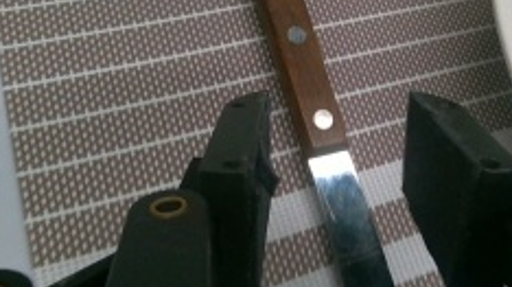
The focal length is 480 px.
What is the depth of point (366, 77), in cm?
15.7
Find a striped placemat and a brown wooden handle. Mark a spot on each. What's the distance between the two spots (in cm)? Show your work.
Striped placemat: at (128, 31), depth ~ 14.6 cm
Brown wooden handle: at (296, 51), depth ~ 14.4 cm
Gap across the image ~ 5.2 cm
Depth gap = 14.6 - 14.4 = 0.2 cm
Total distance = sqrt(gap across the image**2 + depth gap**2) = sqrt(5.2**2 + 0.2**2) = 5.2 cm
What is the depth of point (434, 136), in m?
0.090
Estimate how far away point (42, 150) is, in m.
0.128
